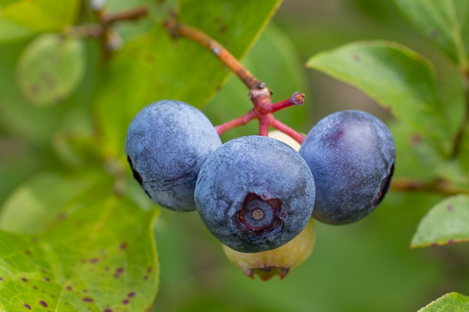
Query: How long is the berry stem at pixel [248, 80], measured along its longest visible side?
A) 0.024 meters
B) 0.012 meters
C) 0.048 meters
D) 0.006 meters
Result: A
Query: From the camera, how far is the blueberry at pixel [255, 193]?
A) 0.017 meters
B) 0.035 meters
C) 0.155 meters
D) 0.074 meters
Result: D
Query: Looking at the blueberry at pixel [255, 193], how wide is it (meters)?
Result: 0.014 meters.
